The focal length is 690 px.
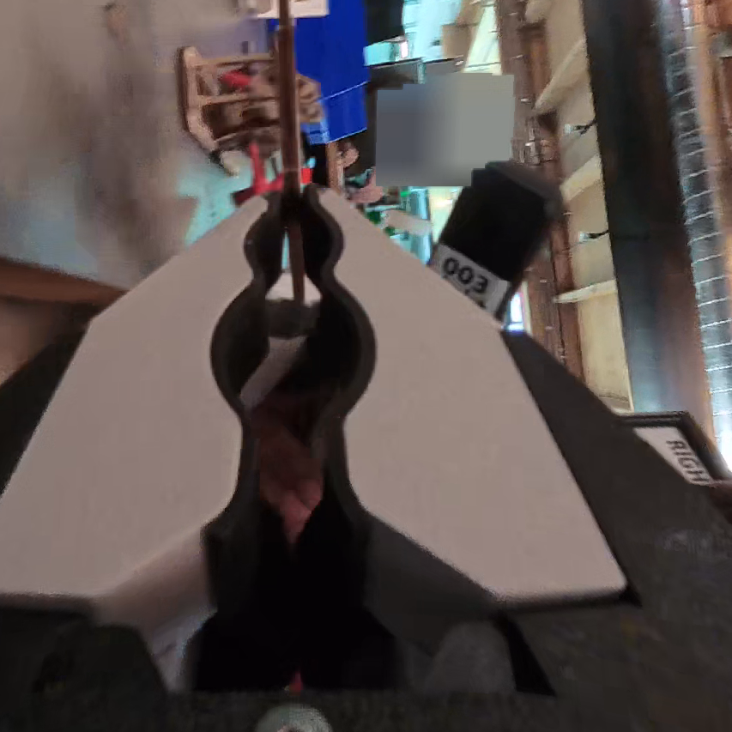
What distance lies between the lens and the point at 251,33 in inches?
21.64

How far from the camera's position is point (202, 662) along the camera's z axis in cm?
25.4

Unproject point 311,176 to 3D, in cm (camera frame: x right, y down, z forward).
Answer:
(-16.9, -57.6, 199.4)

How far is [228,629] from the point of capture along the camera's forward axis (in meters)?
0.25

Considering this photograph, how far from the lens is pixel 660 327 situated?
15.155 ft

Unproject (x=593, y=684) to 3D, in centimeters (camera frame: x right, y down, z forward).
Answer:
(1.8, 2.6, 6.4)

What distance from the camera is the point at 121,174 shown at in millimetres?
206

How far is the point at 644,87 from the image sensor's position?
456.5 centimetres

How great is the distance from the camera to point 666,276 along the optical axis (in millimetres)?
4580

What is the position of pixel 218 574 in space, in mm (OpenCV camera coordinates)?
(-16, 21, 73)

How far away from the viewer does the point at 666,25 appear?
4.05 meters

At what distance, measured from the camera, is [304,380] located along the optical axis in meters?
0.28
